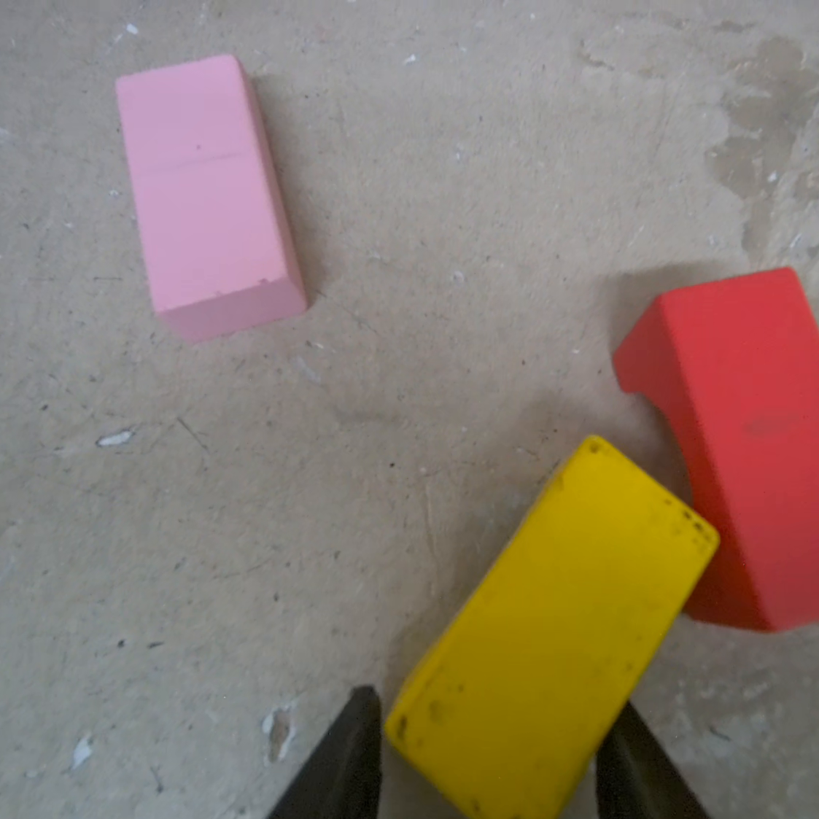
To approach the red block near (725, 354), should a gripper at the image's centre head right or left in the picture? right
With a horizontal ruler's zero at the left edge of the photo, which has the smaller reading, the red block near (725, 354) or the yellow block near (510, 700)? the yellow block
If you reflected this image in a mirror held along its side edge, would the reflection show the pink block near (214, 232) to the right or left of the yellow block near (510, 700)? right
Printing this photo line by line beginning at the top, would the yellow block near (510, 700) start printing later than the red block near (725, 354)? yes
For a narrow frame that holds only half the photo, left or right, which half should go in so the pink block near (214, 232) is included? left
